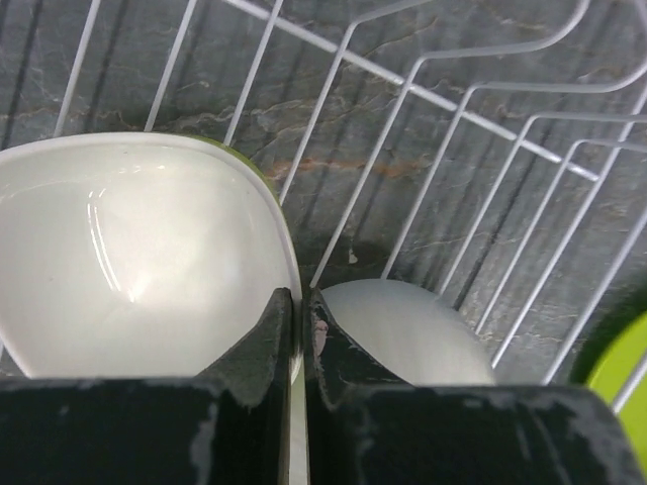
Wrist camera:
Estimate depth: pixel (x=630, y=116). (in mm) Just the number.
=> 241
The upturned white bowl @ (x=404, y=327) is it farther from camera than pixel (x=519, y=437)? Answer yes or no.
=> Yes
How far from the camera would you say pixel (x=370, y=138) is? (in mm) Just the number.
=> 215
